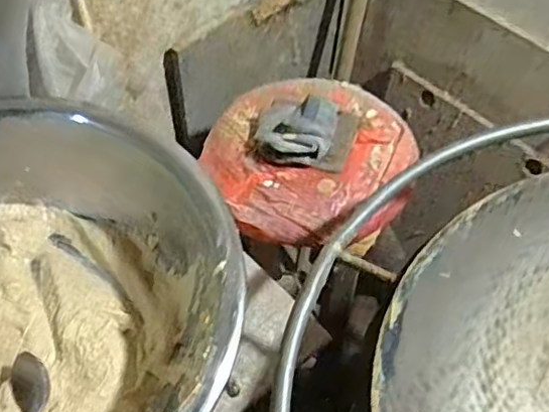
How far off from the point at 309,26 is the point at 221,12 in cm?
22.7

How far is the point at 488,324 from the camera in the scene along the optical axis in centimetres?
61.2

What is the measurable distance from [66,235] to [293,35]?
625mm

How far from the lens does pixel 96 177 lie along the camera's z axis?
90.2cm

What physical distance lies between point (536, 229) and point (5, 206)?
2.345 ft

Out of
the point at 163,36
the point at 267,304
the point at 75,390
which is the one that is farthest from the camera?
the point at 163,36

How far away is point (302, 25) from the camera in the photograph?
1246 millimetres

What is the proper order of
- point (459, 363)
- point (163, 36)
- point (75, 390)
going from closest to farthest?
1. point (459, 363)
2. point (75, 390)
3. point (163, 36)

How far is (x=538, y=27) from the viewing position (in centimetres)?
111.6

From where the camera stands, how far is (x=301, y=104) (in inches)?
37.13

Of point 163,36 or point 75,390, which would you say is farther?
point 163,36

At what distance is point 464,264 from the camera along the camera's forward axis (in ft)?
2.15

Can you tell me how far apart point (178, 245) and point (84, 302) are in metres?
0.16

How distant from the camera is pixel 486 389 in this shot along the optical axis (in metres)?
0.57

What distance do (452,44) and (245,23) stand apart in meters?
0.40

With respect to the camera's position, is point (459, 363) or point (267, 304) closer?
point (459, 363)

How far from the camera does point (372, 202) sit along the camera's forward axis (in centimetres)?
73.8

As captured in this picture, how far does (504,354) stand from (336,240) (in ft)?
0.69

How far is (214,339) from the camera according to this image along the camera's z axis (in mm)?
612

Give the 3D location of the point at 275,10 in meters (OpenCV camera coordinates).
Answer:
(-0.009, -0.347, 1.161)

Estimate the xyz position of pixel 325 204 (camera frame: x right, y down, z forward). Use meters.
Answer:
(0.068, 0.004, 0.878)

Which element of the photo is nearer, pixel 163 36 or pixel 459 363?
pixel 459 363

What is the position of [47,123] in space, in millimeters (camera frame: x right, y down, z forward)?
(-337, -119, 858)
